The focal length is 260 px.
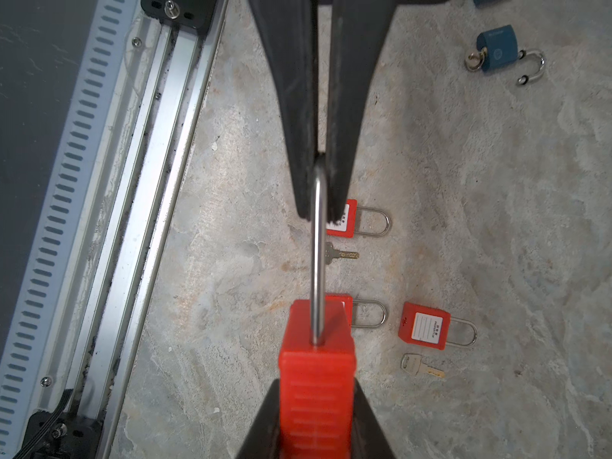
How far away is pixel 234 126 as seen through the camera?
0.983 ft

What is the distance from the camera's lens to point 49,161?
11.27 inches

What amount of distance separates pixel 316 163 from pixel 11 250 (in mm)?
384

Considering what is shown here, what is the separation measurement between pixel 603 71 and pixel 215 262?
0.502 m

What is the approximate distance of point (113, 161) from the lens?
289 mm

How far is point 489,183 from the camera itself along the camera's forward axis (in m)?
0.305

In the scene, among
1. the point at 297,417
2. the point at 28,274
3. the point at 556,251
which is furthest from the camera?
the point at 556,251

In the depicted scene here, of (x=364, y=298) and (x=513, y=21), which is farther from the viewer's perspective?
(x=513, y=21)

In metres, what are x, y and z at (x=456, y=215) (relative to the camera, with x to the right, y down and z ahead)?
(0.176, -0.013, 0.302)

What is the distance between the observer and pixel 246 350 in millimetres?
286

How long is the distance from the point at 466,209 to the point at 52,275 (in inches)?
18.43

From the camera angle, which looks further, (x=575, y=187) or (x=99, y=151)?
(x=575, y=187)

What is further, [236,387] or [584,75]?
[584,75]

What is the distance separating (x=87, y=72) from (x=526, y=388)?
1.976 ft

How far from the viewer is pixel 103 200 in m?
0.286

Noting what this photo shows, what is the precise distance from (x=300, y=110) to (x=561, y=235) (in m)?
0.392

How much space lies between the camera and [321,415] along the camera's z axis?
0.068 metres

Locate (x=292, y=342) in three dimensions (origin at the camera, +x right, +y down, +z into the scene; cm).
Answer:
(-0.4, 3.0, 7.2)

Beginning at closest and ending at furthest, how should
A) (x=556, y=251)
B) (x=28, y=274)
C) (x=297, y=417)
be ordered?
(x=297, y=417), (x=28, y=274), (x=556, y=251)

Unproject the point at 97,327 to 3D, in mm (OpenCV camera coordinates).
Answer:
(-236, 104, 288)

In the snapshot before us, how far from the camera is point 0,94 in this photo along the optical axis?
28.8 centimetres

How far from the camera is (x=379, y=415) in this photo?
0.940 feet

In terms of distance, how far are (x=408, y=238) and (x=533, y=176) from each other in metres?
0.166
